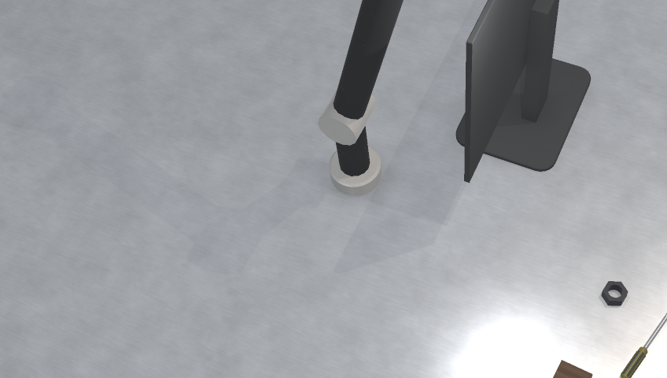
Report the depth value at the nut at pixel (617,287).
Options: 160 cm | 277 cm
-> 160 cm
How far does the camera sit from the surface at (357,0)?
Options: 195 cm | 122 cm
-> 195 cm
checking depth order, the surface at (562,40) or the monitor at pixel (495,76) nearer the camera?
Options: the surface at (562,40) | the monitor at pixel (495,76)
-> the monitor at pixel (495,76)
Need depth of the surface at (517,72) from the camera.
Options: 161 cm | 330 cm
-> 161 cm
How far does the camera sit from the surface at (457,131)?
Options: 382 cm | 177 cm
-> 177 cm
